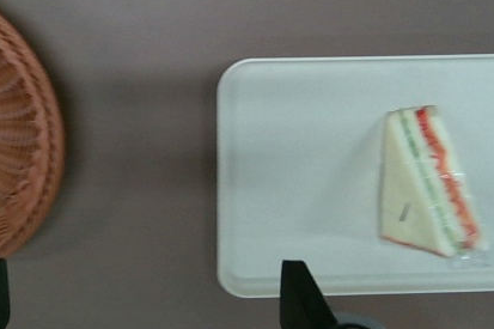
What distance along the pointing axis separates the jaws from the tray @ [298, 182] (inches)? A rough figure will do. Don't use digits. Thirteen inches.
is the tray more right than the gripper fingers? Yep.
